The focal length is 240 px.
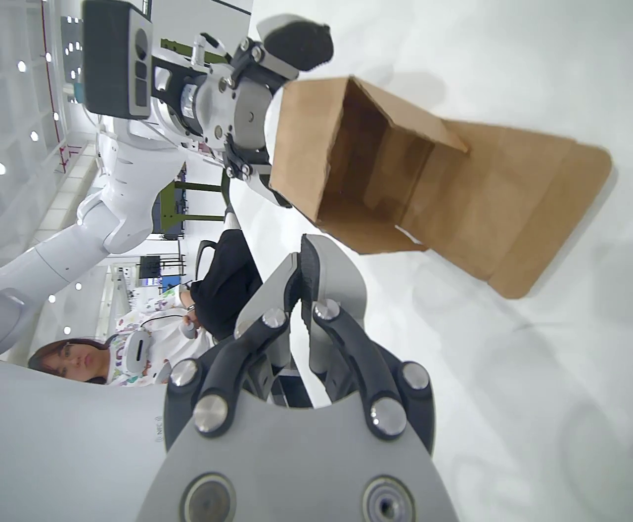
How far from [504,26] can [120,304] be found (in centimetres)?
680.0

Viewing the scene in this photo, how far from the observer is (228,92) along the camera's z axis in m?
0.197

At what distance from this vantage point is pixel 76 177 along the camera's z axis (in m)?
5.259

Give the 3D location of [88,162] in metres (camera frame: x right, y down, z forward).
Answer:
(-5.488, -2.104, 5.447)

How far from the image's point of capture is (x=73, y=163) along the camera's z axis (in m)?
5.301

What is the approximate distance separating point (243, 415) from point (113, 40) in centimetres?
20.5

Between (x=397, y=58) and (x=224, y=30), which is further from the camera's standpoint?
(x=224, y=30)

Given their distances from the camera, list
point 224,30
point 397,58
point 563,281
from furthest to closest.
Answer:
point 224,30 → point 397,58 → point 563,281

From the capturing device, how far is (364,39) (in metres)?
0.207

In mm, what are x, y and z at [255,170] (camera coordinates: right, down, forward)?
(-51, -71, 213)

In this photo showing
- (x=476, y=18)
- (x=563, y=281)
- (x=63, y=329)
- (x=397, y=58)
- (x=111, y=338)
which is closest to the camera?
(x=563, y=281)

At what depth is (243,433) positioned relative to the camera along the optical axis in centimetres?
5.4

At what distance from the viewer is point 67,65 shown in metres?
4.446

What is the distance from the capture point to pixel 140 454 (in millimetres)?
317

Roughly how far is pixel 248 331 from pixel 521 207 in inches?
5.88

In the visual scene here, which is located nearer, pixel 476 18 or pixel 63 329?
pixel 476 18

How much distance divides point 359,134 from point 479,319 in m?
0.173

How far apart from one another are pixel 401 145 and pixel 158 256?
611.8 centimetres

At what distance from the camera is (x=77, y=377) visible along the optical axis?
0.713m

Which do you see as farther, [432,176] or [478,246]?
[432,176]

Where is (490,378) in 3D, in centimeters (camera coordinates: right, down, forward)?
(11.1, 8.1, 13.6)

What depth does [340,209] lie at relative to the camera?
0.644 ft

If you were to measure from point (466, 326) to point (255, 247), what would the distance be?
17.13 inches
